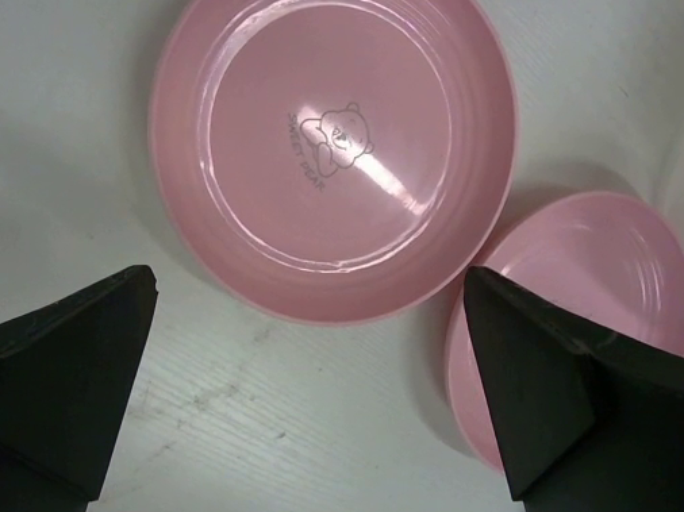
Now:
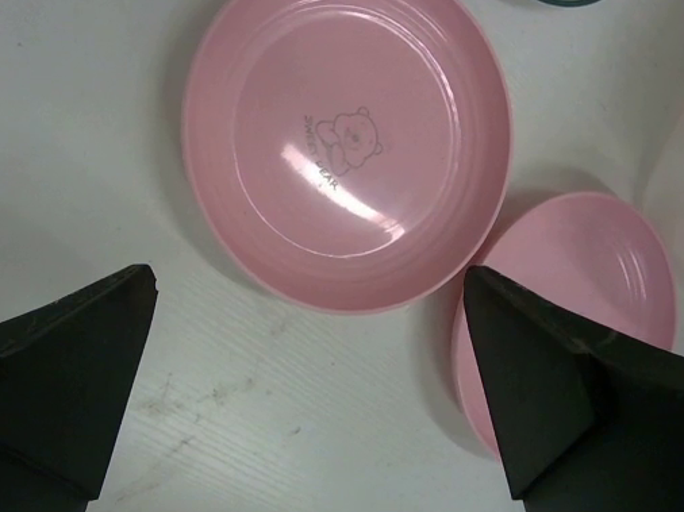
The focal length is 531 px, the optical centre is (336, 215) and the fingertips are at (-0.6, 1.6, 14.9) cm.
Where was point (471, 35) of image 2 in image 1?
[474, 22]
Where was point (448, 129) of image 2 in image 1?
[447, 124]
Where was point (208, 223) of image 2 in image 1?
[179, 236]
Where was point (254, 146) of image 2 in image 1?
[232, 148]
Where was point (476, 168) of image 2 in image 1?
[477, 167]
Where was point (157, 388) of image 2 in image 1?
[137, 395]
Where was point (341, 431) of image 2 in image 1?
[328, 435]
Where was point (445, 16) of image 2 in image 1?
[445, 0]
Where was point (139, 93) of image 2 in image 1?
[108, 93]
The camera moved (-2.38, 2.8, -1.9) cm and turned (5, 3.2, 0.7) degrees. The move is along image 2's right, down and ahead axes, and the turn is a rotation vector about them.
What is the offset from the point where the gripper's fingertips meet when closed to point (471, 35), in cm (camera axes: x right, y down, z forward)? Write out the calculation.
Same point in image 1: (474, 22)
Lens distortion: small
Corrected for the turn = (474, 22) rotated by (-5, -3.2, -0.7) degrees = (437, 74)
Shift in y = 74 − 35 = 39 px
Pixels from centre = 74 − 215 = -141 px
Depth = (focal length × move down − pixels from centre × move ahead) ÷ shift = (531 × 2.8 − (-141) × (-1.9)) ÷ 39 = (1486.8 − 267.9) ÷ 39 = 1218.9 ÷ 39 = 31.3 cm
Right of the camera = (x − centre x) × depth ÷ focal length = (471 − 336) × 31.3 ÷ 531 = 8.0 cm
Down from the camera = (y − centre y) × depth ÷ focal length = (35 − 215) × 31.3 ÷ 531 = -10.6 cm
From the fingertips = (right, down, depth) − fingertips = (8.0, -10.6, 31.3) − (-0.6, 1.6, 14.9) = (8.6, -12.2, 16.4) cm
Between the fingers? no
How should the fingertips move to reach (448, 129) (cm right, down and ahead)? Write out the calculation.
Same point in image 1: (447, 124)
Lens distortion: small
Corrected for the turn = (447, 124) rotated by (-5, -3.2, -0.7) degrees = (414, 171)
Shift in y = 171 − 129 = 42 px
Pixels from centre = 171 − 215 = -44 px
Depth = (focal length × move down − pixels from centre × move ahead) ÷ shift = (531 × 2.8 − (-44) × (-1.9)) ÷ 42 = (1486.8 − 83.6) ÷ 42 = 1403.2 ÷ 42 = 33.4 cm
Right of the camera = (x − centre x) × depth ÷ focal length = (448 − 336) × 33.4 ÷ 531 = 7.0 cm
Down from the camera = (y − centre y) × depth ÷ focal length = (129 − 215) × 33.4 ÷ 531 = -5.4 cm
From the fingertips = (right, down, depth) − fingertips = (7.0, -5.4, 33.4) − (-0.6, 1.6, 14.9) = (7.6, -7.0, 18.5) cm
Between the fingers? no
